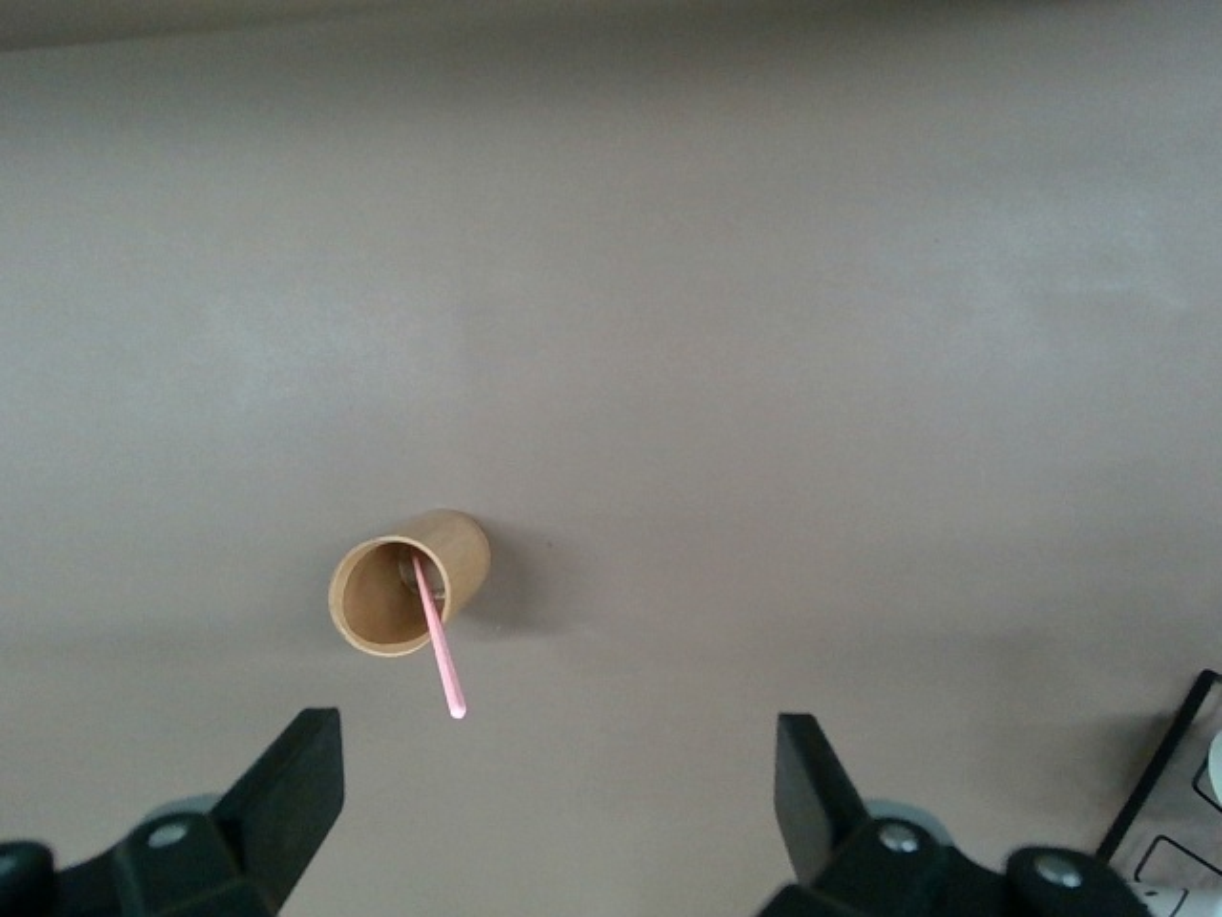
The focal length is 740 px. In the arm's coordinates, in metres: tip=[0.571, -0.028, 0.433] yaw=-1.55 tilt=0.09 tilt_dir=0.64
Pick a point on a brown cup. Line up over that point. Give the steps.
Brown cup: pixel (375, 597)
Going straight down, the gripper lands at: (624, 511)
Offset right in the image ~ -0.181 m
Offset up in the image ~ -0.053 m
Image right, in the arm's axes = (cos(yaw), sin(yaw)) = (cos(-1.55), sin(-1.55)) = (0.021, -1.000)
Image up, in the arm's axes = (-sin(yaw), cos(yaw)) = (1.000, 0.021)
Move = offset right * image right + offset up * image up = -0.181 * (0.021, -1.000) + (-0.053) * (1.000, 0.021) = (-0.057, 0.180) m
Goal = tip + move = (0.571, -0.028) + (-0.057, 0.180) = (0.514, 0.152) m
Distance to move = sqrt((-0.057)**2 + 0.180**2) = 0.189 m
Lined up before the move (within 0.02 m)? 0.189 >= 0.02, so no
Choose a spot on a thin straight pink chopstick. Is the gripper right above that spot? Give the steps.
Thin straight pink chopstick: pixel (451, 686)
Going straight down, the gripper lands at: (624, 511)
Offset right in the image ~ -0.096 m
Offset up in the image ~ -0.079 m
Image right, in the arm's axes = (cos(yaw), sin(yaw)) = (cos(-1.55), sin(-1.55)) = (0.021, -1.000)
Image up, in the arm's axes = (-sin(yaw), cos(yaw)) = (1.000, 0.021)
Move = offset right * image right + offset up * image up = -0.096 * (0.021, -1.000) + (-0.079) * (1.000, 0.021) = (-0.081, 0.094) m
Goal = tip + move = (0.571, -0.028) + (-0.081, 0.094) = (0.490, 0.066) m
Distance to move = sqrt((-0.081)**2 + 0.094**2) = 0.124 m
Lined up (within 0.02 m)? 0.124 >= 0.02, so no
